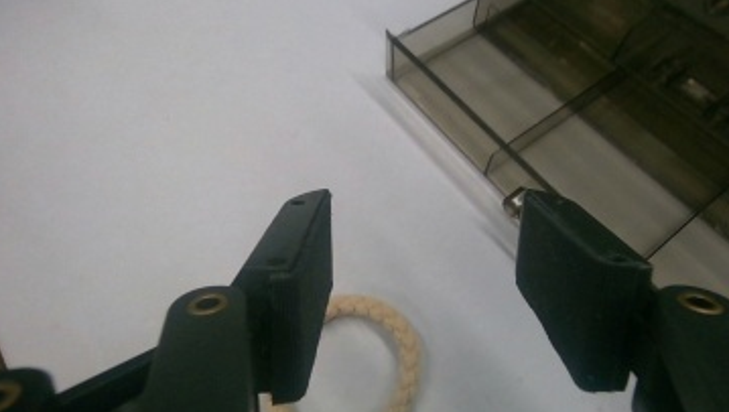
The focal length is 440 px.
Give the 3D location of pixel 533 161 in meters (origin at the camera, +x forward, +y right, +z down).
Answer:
(0.207, 0.080, -0.021)

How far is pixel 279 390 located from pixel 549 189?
13.1cm

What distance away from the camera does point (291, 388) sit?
0.239 ft

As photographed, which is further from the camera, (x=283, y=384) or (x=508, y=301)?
(x=508, y=301)

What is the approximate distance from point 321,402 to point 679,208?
0.175 m

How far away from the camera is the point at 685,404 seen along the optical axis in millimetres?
53

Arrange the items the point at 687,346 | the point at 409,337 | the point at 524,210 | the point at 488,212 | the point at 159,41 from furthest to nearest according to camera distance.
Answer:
the point at 159,41 → the point at 488,212 → the point at 409,337 → the point at 524,210 → the point at 687,346

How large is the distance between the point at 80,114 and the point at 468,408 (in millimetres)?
225

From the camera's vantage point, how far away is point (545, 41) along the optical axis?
0.216 m

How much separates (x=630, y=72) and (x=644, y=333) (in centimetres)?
15.8

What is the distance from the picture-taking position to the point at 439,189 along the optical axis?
0.202 meters

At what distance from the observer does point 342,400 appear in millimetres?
160

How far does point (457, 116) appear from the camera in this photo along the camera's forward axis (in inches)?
7.57

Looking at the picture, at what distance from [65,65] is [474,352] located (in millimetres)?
252

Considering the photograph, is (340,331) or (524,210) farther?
(340,331)

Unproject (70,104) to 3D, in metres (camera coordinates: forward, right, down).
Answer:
(0.226, -0.149, -0.052)

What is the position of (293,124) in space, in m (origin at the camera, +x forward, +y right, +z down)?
(0.220, -0.035, -0.041)

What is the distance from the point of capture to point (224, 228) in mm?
194

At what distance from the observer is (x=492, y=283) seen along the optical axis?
0.592 ft

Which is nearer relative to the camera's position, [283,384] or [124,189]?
[283,384]

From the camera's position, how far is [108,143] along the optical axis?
215 mm

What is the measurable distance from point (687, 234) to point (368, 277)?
0.140 metres

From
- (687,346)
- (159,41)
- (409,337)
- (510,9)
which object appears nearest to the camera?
(687,346)
